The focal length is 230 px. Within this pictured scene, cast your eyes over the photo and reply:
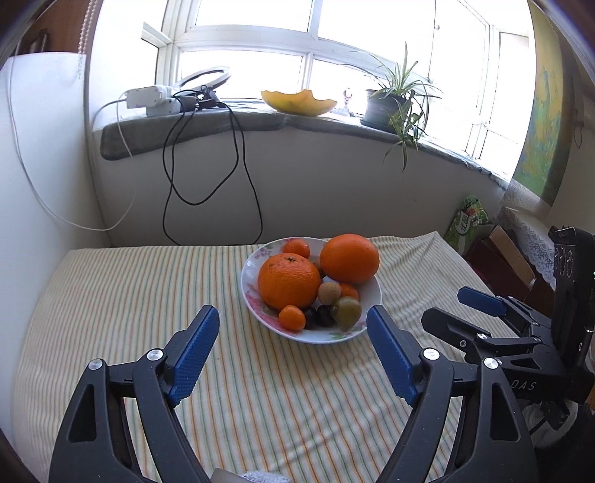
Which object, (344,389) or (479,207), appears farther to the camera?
(479,207)

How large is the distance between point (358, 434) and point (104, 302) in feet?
1.115

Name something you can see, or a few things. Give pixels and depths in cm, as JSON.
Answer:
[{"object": "yellow bowl", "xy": [298, 102], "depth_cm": 41.4}, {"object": "tan round fruit", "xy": [329, 292], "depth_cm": 24.2}, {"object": "plate", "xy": [249, 275], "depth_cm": 27.7}, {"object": "potted plant", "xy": [391, 108], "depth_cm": 44.7}, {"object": "striped cloth", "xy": [130, 297], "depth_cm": 24.4}]

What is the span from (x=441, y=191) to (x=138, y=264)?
86.7 centimetres

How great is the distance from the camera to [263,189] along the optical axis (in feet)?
1.700

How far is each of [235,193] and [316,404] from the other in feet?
1.477

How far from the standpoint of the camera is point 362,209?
0.622 meters

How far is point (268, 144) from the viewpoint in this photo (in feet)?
1.489

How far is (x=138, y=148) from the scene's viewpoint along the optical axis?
0.368 metres

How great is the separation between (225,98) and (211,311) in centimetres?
120.8

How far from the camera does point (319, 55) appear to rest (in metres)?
0.895

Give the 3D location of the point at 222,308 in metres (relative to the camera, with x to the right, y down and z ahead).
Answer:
(-0.086, 0.075, 0.265)

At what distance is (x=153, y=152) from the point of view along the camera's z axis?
38.5 centimetres

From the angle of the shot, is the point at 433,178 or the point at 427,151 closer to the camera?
the point at 427,151

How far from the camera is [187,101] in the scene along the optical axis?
41.1cm

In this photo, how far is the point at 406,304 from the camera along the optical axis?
302mm

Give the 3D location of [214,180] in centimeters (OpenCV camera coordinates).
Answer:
(-17.3, -14.6, 46.9)

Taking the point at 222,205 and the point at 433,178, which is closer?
the point at 222,205
